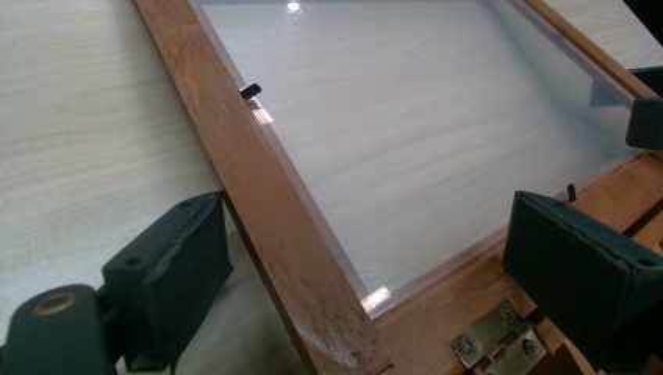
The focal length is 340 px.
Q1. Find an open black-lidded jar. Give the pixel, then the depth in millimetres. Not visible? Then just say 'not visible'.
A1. not visible

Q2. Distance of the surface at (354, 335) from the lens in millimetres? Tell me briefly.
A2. Depth: 68 mm.

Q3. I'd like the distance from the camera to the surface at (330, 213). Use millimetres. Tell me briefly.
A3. About 139 mm from the camera.

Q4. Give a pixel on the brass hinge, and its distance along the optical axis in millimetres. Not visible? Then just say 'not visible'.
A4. (491, 338), 77 mm

